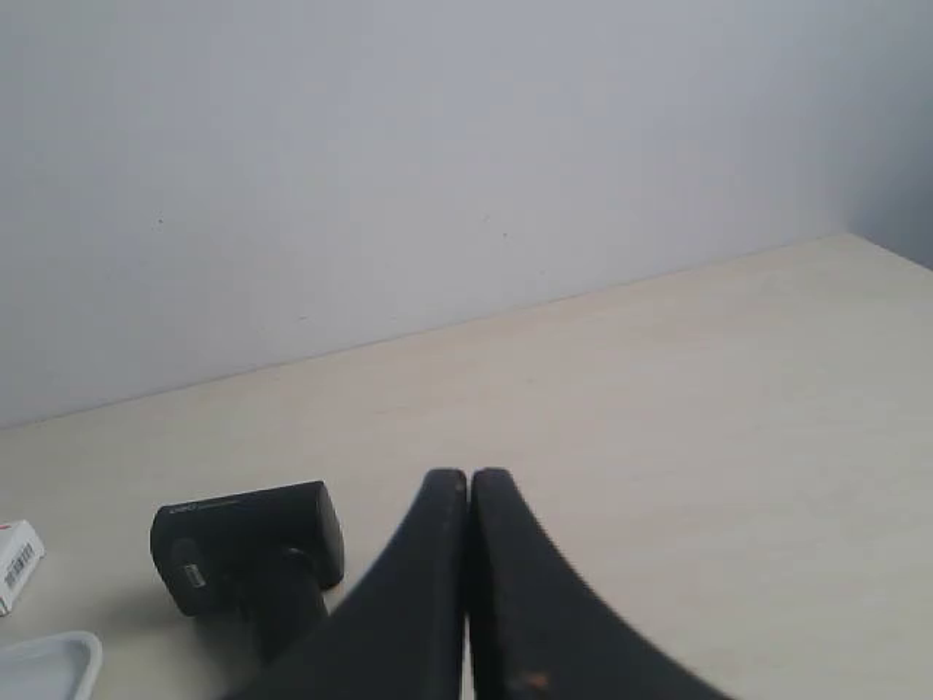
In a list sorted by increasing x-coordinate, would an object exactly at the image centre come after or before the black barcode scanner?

After

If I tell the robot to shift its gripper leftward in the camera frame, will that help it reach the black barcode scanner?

Yes

